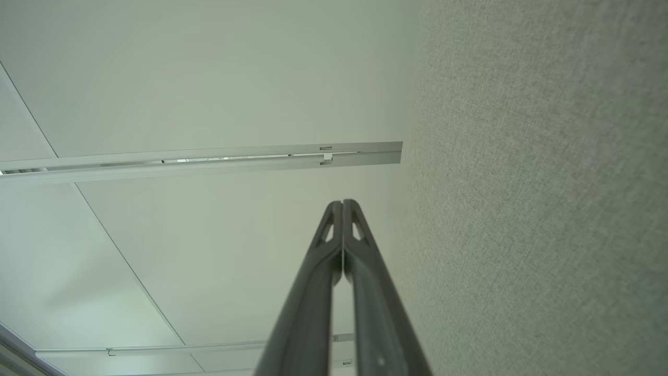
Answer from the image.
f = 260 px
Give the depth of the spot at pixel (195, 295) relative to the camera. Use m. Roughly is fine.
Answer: 1.08 metres
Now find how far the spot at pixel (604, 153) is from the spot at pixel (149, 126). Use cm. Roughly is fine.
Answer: 86 centimetres
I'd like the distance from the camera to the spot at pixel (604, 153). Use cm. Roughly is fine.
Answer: 11 centimetres
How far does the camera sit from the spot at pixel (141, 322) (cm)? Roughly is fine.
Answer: 117 centimetres
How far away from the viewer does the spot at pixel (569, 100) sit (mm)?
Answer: 127 millimetres
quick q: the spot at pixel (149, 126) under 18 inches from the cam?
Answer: No
